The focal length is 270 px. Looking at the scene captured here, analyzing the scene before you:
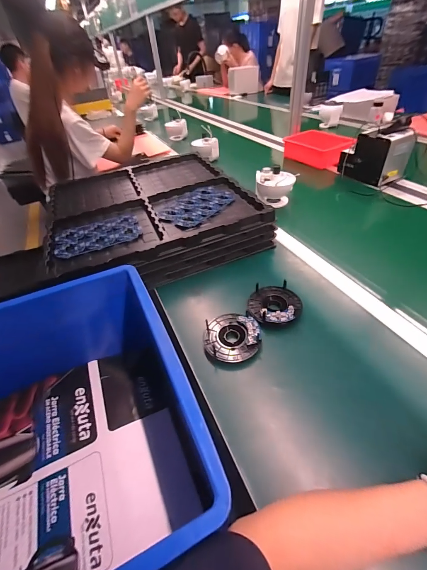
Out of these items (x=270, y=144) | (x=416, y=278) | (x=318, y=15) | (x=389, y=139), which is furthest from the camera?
(x=318, y=15)

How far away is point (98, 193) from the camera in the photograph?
2.928 feet

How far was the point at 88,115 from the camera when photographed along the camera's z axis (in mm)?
2325

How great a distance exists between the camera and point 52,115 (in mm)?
1102

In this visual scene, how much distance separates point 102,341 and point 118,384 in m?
0.150

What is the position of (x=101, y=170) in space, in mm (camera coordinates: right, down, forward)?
(-516, -525, 1221)

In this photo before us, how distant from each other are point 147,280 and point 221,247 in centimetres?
18.7

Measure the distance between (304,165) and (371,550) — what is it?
45.87 inches

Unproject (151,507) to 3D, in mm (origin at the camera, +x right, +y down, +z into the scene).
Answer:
(-91, 327, 391)

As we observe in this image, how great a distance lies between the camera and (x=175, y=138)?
1.570 m

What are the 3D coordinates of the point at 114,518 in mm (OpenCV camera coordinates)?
(-144, 340, 386)

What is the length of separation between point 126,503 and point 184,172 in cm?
93.6

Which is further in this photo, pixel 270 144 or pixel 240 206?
pixel 270 144

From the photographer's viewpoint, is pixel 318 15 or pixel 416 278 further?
pixel 318 15

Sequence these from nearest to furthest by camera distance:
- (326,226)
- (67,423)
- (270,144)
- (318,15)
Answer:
(67,423)
(326,226)
(270,144)
(318,15)

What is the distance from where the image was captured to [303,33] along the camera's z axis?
3.324 feet

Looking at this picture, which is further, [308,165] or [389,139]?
[308,165]

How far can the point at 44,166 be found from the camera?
1178 millimetres

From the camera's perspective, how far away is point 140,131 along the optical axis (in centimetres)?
171.1

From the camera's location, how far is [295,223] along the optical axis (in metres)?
1.104

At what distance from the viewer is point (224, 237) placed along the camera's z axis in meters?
0.618

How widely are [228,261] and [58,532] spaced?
0.565 meters

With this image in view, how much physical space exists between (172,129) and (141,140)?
233 mm
